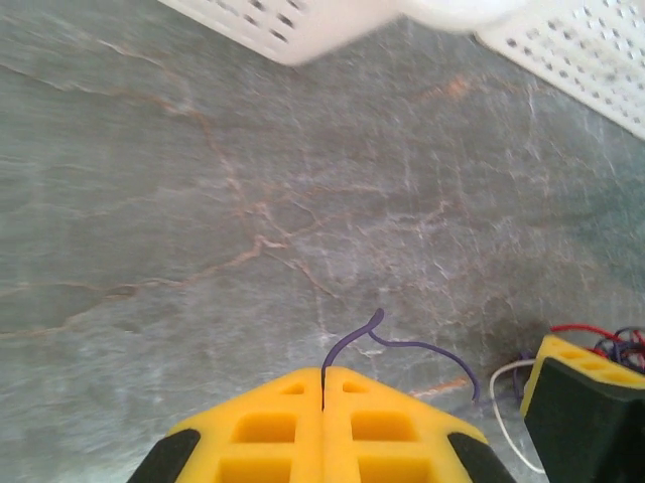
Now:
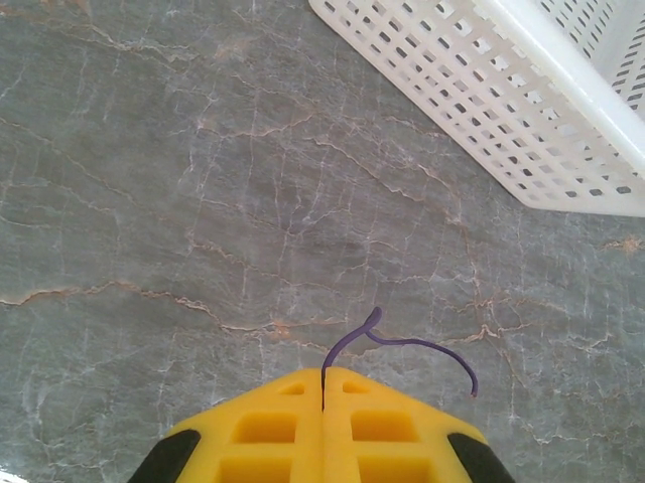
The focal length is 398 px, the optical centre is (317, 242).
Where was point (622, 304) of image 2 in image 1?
[457, 163]
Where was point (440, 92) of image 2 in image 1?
out of view
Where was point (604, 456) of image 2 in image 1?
[458, 344]
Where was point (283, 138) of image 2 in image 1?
out of view
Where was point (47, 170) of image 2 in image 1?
out of view
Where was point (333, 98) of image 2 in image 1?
out of view
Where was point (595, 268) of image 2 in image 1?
[413, 126]
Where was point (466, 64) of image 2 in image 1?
out of view
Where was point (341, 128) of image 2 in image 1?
out of view
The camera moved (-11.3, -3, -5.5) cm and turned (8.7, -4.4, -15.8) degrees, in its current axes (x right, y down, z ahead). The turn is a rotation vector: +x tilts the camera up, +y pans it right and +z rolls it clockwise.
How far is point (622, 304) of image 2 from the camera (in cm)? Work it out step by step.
Same point in image 1: (457, 163)
Lens distortion: small
Corrected for the turn = (457, 163) rotated by (-8.7, 4.4, 15.8) degrees = (499, 268)
Shift in x = 499 - 622 = -123 px
Pixels from centre = 499 - 317 = 182 px
Depth = (focal length * move right - pixels from centre * move ahead) / shift = (398 * (-11.3) - 182 * (-5.5)) / (-123) = (-4497.4 - (-1001)) / (-123) = -3496.4 / (-123) = 28.4 cm
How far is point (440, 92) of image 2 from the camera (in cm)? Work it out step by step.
Same point in image 1: out of view, so can't triangulate
Depth by eye ~ 20.3 cm
